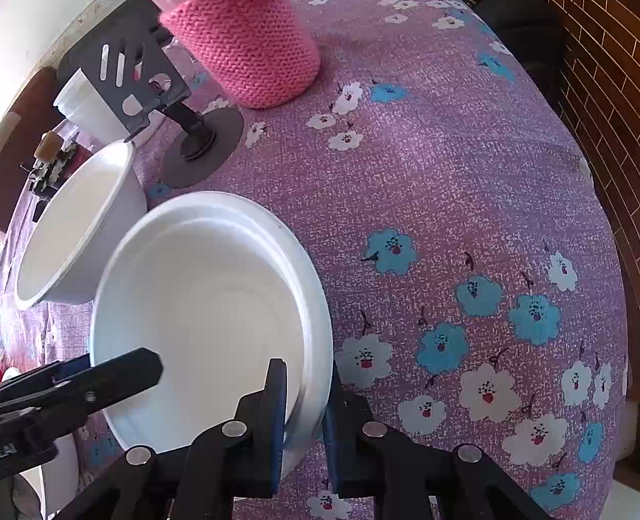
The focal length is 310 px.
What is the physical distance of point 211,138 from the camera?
0.227m

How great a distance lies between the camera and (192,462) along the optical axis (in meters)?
0.058

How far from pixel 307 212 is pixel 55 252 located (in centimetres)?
22.5

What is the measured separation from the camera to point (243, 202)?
0.123 m

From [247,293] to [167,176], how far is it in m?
0.157

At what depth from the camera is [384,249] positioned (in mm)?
145

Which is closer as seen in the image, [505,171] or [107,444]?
[505,171]

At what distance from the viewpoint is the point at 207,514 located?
4.3cm

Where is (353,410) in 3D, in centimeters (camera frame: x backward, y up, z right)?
(-8.6, -4.5, 1.1)

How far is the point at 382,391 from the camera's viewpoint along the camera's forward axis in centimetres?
12.3

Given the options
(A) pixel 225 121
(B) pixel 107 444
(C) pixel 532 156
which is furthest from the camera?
(A) pixel 225 121

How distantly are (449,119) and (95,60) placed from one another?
237 mm

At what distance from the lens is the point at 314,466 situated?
0.123 metres

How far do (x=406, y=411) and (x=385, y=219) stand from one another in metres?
0.089

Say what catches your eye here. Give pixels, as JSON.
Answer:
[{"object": "brick-patterned cabinet", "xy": [632, 139]}]

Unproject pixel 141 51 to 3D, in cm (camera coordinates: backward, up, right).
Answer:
(-15.2, 14.7, -11.7)

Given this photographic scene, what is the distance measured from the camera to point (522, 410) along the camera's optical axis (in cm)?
9.6

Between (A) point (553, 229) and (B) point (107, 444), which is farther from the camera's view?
(B) point (107, 444)
